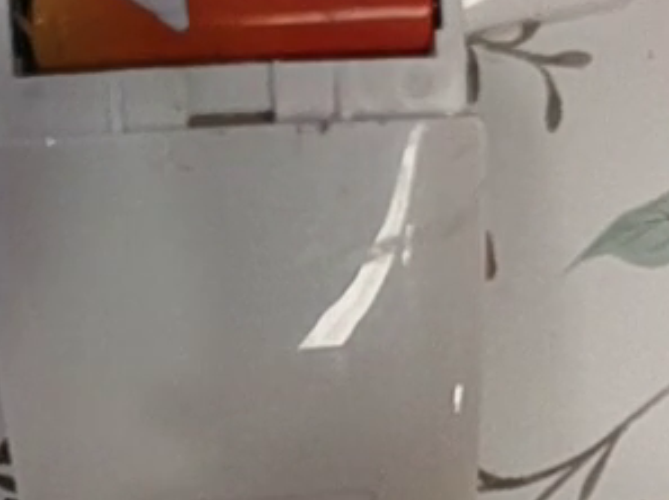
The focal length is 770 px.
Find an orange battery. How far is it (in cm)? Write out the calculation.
Position in the image: (284, 14)
Opposite edges: (21, 26), (433, 7)
Apparent size = sqrt((433 - 21)^2 + (26 - 7)^2) = 412 px
Real size ≈ 4.3 cm
Distance = focal length * real size / apparent size = 770 * 4.3 / 412 = 8.0 cm
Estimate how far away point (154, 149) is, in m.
0.076
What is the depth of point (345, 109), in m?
0.080
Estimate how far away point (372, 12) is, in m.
0.079
